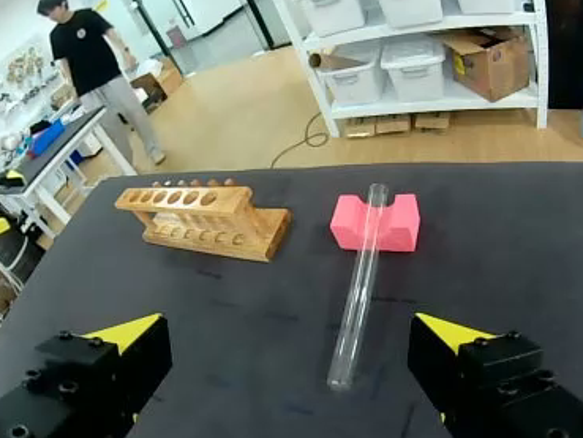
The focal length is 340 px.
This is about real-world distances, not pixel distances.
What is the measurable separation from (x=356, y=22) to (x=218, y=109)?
5.872ft

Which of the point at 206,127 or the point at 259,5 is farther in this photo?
the point at 259,5

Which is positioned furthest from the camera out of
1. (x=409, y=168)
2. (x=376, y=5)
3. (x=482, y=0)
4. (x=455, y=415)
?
(x=376, y=5)

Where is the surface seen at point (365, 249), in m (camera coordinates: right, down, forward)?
(0.069, 0.028, 0.308)

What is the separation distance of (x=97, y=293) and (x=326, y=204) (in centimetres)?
38.1

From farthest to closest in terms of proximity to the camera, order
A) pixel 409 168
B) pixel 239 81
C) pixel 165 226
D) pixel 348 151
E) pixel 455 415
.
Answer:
pixel 239 81, pixel 348 151, pixel 165 226, pixel 409 168, pixel 455 415

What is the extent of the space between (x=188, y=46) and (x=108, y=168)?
2.477m

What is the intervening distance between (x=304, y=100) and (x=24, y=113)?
3.756 metres

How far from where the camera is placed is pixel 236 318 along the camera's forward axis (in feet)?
1.112

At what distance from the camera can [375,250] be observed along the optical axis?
307mm

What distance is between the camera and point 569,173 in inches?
10.89

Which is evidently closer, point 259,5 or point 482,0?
point 482,0

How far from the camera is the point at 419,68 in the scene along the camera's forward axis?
130.7cm

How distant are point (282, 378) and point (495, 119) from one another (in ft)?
5.472

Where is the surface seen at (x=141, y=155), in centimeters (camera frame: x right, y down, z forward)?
(-142.9, -58.7, 291.4)

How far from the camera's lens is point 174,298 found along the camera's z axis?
0.393 m

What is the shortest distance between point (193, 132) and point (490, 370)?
2905mm

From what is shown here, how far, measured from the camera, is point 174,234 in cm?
45.2

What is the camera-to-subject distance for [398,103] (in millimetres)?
1494

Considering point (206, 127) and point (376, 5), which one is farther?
point (206, 127)

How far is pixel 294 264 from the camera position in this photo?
35.8 cm

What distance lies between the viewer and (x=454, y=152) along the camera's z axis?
1397 millimetres

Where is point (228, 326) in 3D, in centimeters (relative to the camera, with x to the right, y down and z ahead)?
(-6.6, 11.3, 33.5)
